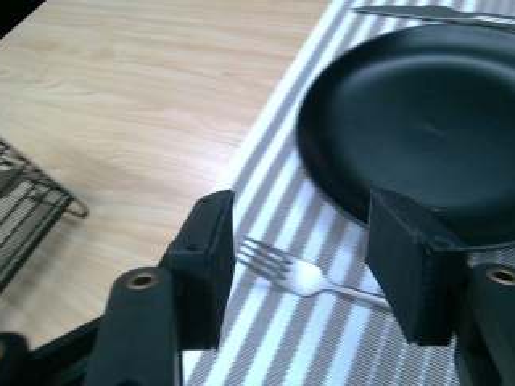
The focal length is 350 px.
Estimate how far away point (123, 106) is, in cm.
38.5
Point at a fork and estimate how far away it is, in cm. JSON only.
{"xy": [298, 275], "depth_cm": 24.4}
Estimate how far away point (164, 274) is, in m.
0.069
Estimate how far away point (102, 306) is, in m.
0.264
